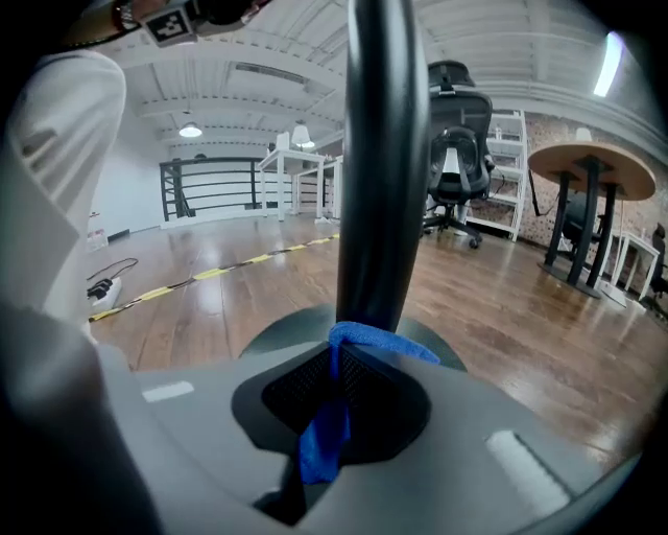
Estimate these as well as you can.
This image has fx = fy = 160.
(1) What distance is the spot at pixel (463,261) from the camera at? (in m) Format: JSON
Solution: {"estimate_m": 0.598}
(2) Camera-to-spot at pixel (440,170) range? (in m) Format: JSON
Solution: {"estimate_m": 0.812}
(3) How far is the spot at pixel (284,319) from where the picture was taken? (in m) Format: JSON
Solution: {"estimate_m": 0.233}
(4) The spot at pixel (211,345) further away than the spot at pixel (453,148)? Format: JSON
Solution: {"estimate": false}
